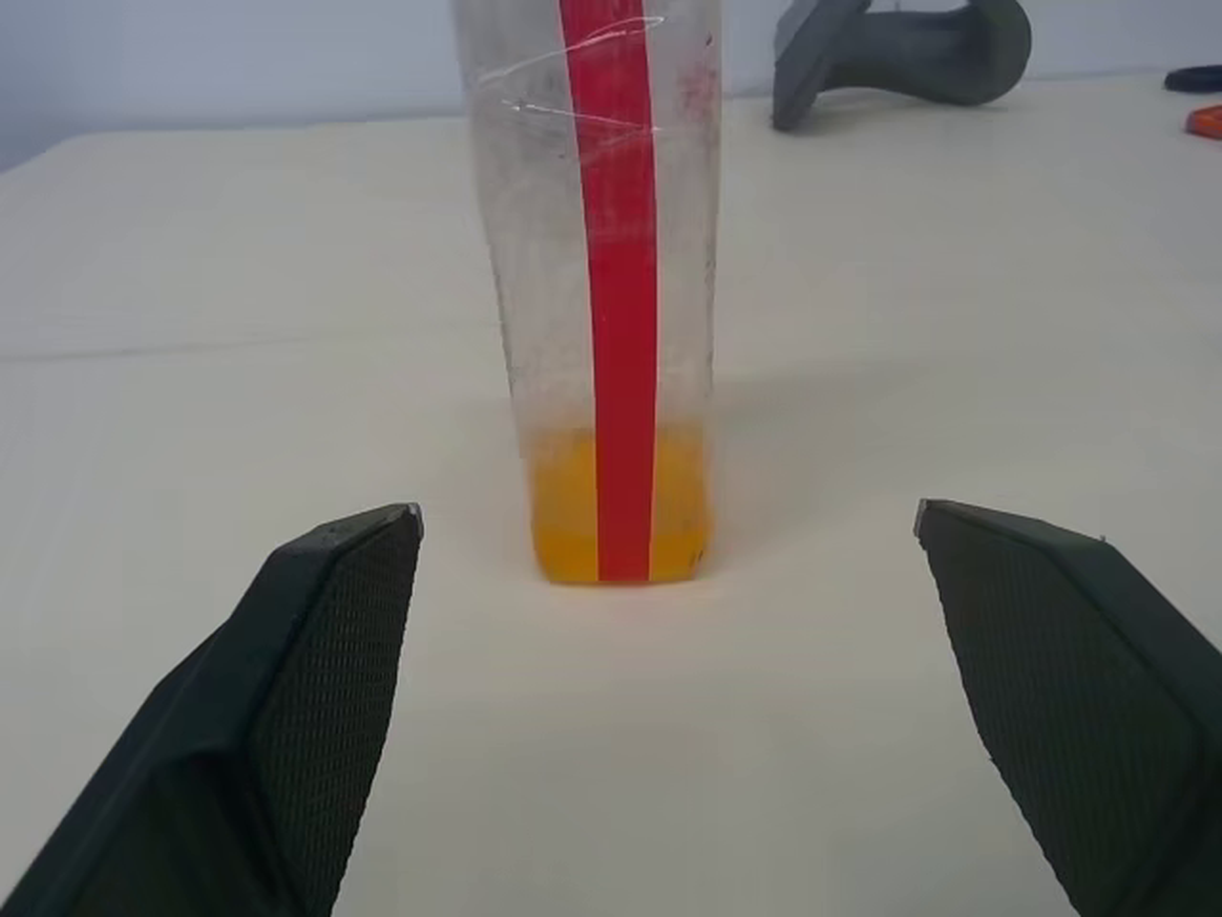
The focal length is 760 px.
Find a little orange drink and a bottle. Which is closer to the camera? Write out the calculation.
Little orange drink: at (575, 526), depth ≈ 17.6 cm
Bottle: at (608, 287), depth ≈ 14.9 cm
Comparison: 14.9 < 17.6
Closer: bottle
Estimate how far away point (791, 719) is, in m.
0.15
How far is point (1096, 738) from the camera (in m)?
0.07
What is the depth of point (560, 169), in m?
0.14
